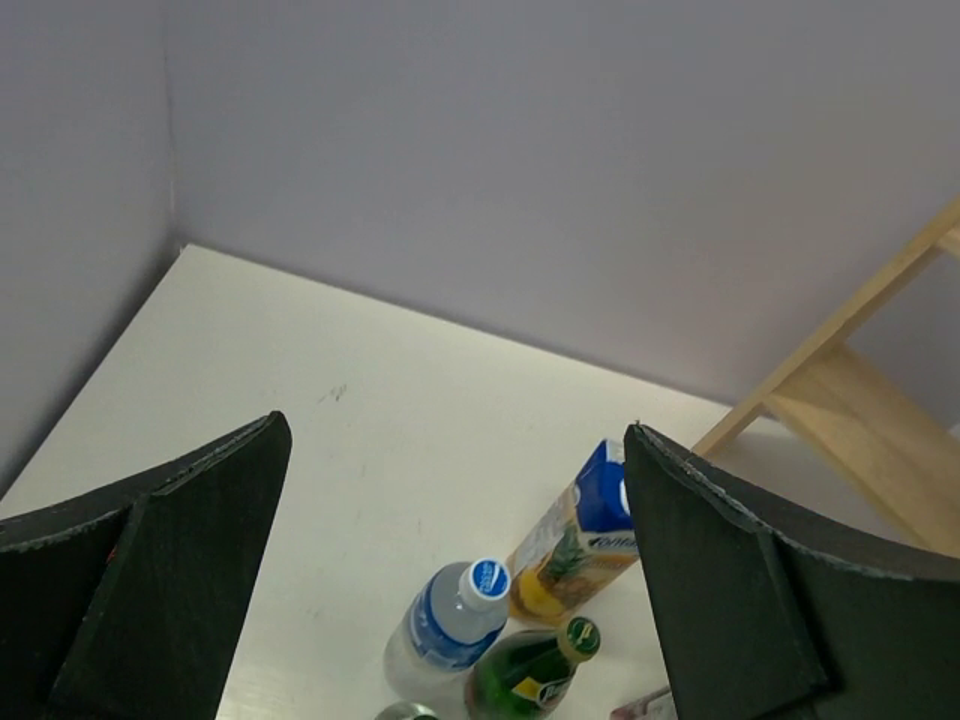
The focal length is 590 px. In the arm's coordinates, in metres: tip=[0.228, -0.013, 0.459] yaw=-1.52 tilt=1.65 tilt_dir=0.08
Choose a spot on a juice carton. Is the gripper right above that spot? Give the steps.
Juice carton: pixel (581, 543)
Going straight down, the gripper lands: below the image
Error right in the image ≈ 0.186 m
Error up in the image ≈ 0.136 m
Image right, in the arm's axes = (cos(yaw), sin(yaw)) = (cos(-1.52), sin(-1.52)) = (0.051, -0.999)
Image up, in the arm's axes = (-sin(yaw), cos(yaw)) = (0.999, 0.051)
Move = error right × image right + error up × image up = 0.186 × (0.051, -0.999) + 0.136 × (0.999, 0.051) = (0.145, -0.179) m
Goal = tip + move = (0.228, -0.013) + (0.145, -0.179) = (0.373, -0.192) m
Length of the move = √(0.145² + (-0.179)²) = 0.230 m
Lined up (within 0.02 m)? 0.230 ≥ 0.02, so no
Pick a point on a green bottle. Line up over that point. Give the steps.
Green bottle: pixel (521, 678)
Going straight down, the gripper lands: below the image
Error right in the image ≈ 0.156 m
Error up in the image ≈ 0.047 m
Image right, in the arm's axes = (cos(yaw), sin(yaw)) = (cos(-1.52), sin(-1.52)) = (0.051, -0.999)
Image up, in the arm's axes = (-sin(yaw), cos(yaw)) = (0.999, 0.051)
Move = error right × image right + error up × image up = 0.156 × (0.051, -0.999) + 0.047 × (0.999, 0.051) = (0.055, -0.153) m
Goal = tip + move = (0.228, -0.013) + (0.055, -0.153) = (0.283, -0.166) m
Length of the move = √(0.055² + (-0.153)²) = 0.163 m
Lined up before the move (within 0.02 m)? 0.163 ≥ 0.02, so no
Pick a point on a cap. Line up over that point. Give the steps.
Cap: pixel (578, 636)
Going straight down, the gripper lands: below the image
Error right in the image ≈ 0.168 m
Error up in the image ≈ 0.057 m
Image right, in the arm's axes = (cos(yaw), sin(yaw)) = (cos(-1.52), sin(-1.52)) = (0.051, -0.999)
Image up, in the arm's axes = (-sin(yaw), cos(yaw)) = (0.999, 0.051)
Move = error right × image right + error up × image up = 0.168 × (0.051, -0.999) + 0.057 × (0.999, 0.051) = (0.066, -0.165) m
Goal = tip + move = (0.228, -0.013) + (0.066, -0.165) = (0.294, -0.178) m
Length of the move = √(0.066² + (-0.165)²) = 0.178 m
Lined up before the move (within 0.02 m)? 0.178 ≥ 0.02, so no
